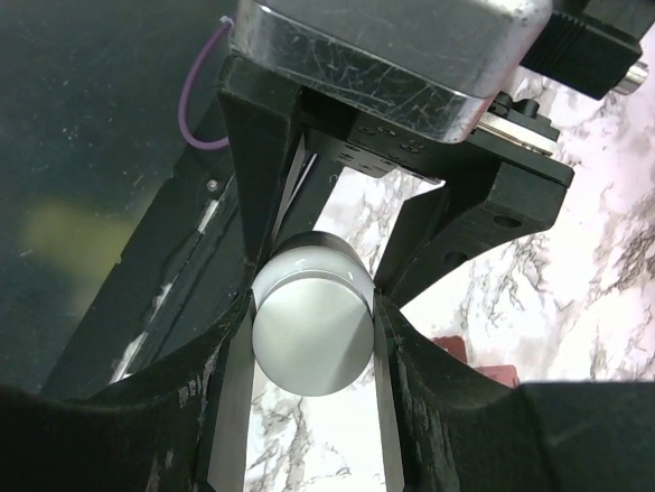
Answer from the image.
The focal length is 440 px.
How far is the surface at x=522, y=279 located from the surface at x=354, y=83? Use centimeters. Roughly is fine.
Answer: approx 41 centimeters
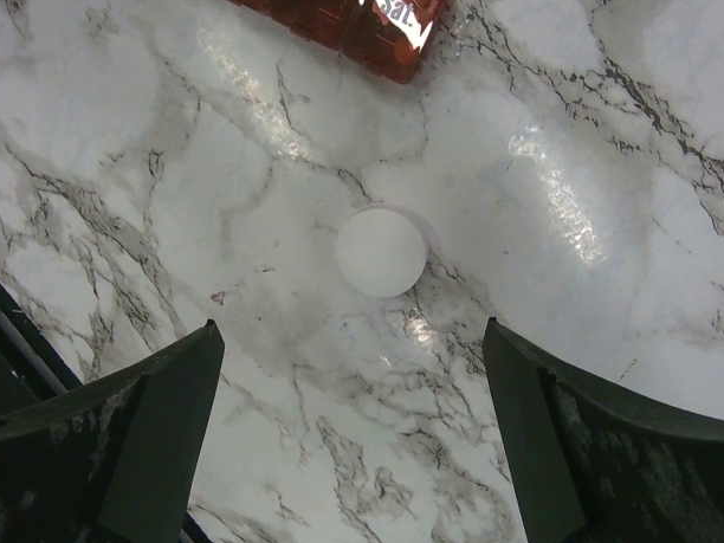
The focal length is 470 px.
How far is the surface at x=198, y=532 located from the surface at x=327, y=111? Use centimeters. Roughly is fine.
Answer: approx 26 centimeters
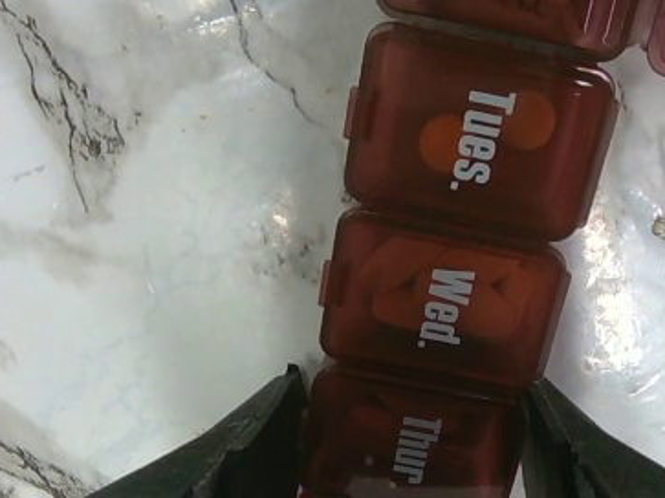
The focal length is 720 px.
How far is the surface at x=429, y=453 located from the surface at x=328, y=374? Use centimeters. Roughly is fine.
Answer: approx 2 centimeters
